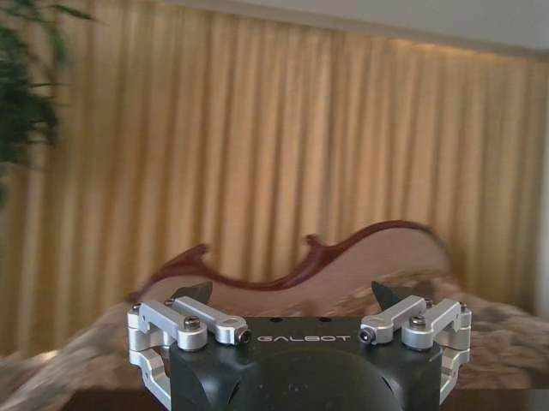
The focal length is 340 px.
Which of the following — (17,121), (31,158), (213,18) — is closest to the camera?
(17,121)

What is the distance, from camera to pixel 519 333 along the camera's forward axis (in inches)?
50.29

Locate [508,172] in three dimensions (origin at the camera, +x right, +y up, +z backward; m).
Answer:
(1.745, 0.282, -2.520)

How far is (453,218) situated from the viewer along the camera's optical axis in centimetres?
247.3

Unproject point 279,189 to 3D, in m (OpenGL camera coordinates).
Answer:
(0.020, 0.135, -2.250)

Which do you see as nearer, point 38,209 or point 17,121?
point 17,121

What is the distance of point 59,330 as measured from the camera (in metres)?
2.074

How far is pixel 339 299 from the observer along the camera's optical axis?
5.463ft

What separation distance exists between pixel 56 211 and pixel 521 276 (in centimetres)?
328.0

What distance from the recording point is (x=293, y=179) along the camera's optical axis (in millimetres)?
2243

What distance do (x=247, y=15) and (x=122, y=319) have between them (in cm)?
197.6

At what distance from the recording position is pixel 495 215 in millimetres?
2532

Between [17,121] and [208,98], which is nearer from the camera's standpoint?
[17,121]

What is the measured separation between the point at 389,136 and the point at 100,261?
2114mm

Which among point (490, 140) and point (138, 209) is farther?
point (490, 140)

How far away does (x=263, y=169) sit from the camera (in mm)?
2245

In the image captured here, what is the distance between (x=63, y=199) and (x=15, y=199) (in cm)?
26.0

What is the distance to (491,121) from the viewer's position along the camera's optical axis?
8.193 feet

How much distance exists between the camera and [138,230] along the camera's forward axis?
2.152m

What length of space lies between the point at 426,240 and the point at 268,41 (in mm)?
1608

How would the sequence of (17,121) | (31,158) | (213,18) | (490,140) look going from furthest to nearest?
(490,140)
(213,18)
(31,158)
(17,121)

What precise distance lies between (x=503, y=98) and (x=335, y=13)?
1.478m

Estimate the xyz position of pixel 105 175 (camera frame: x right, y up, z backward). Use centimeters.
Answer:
(-107.4, 21.4, -210.8)
